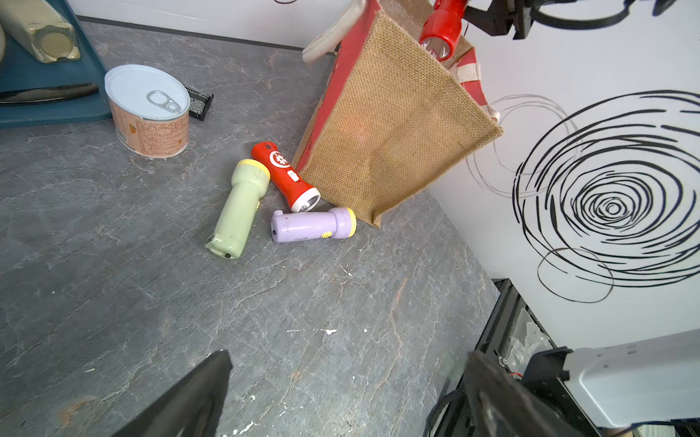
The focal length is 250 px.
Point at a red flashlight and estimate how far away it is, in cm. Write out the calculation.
Pixel: (441, 31)
Endpoints: (427, 21), (460, 33)
Span in the image = √((460 − 427)² + (33 − 21)²) = 35 px
Physical span ≈ 4.4 cm
Distance from the camera = focal length × physical span / span in the image = 250 × 4.4 / 35 = 31.4 cm
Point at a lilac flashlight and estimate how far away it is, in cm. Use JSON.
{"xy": [297, 226], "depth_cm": 32.7}
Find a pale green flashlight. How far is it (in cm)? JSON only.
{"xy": [251, 175], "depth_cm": 31.5}
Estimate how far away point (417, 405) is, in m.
0.339
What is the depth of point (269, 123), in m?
0.431
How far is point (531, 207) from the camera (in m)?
0.527
